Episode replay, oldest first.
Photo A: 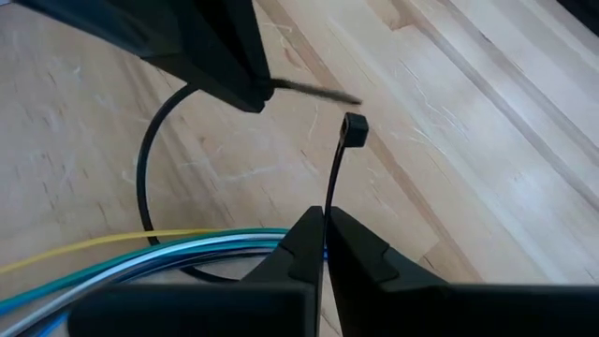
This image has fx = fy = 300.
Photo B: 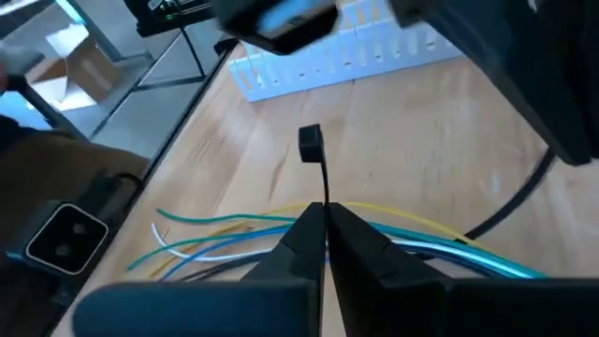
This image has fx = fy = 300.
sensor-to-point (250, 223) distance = 21.8 cm.
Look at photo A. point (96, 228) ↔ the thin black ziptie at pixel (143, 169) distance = 3.4 cm.
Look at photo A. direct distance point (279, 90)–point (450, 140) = 12.1 cm.
